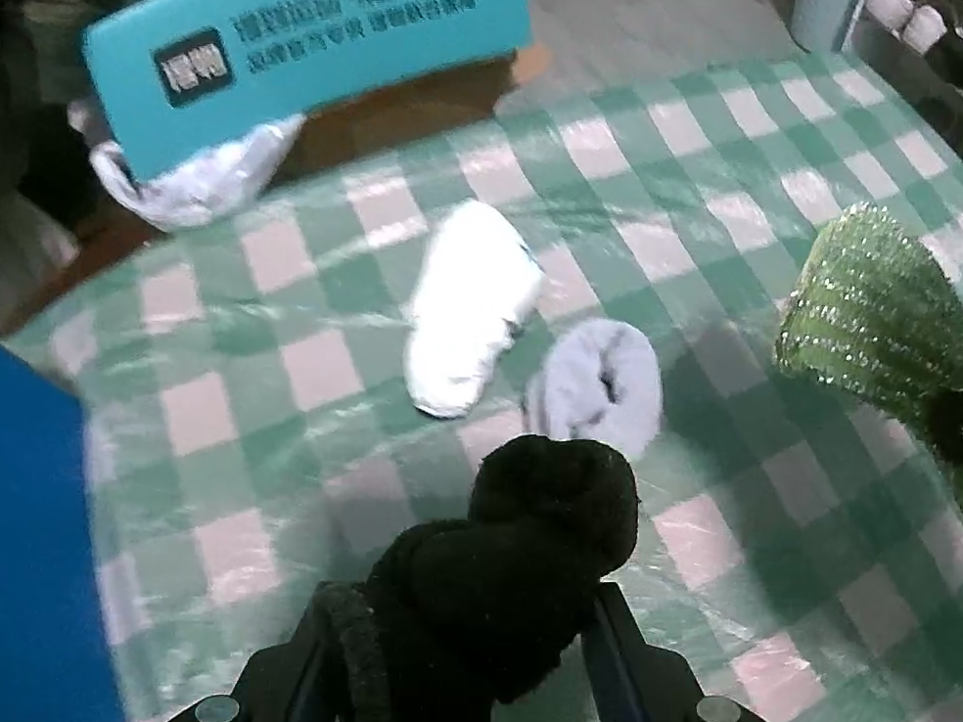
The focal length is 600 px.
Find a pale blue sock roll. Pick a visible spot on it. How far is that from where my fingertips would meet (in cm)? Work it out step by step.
Where the fingertips would meet: at (462, 596), depth ≈ 13.1 cm
Pale blue sock roll: at (599, 383), depth ≈ 21.5 cm
Ahead = object depth − fingertip depth = 21.5 − 13.1 = 8.4 cm
Right of the fingertips ≈ 5.0 cm
Down from the fingertips ≈ -5.6 cm
Total distance = √(ahead² + right² + down²) = √(8.4² + 5.0² + (-5.6)²) = 11.3 cm
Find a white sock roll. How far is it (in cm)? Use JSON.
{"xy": [472, 309], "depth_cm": 23.7}
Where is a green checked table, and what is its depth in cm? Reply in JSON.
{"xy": [742, 193], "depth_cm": 29.4}
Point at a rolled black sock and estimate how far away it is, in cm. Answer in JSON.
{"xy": [517, 523], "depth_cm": 11.3}
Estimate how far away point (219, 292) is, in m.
0.272
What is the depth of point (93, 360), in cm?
25.5
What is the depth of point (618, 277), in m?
0.281
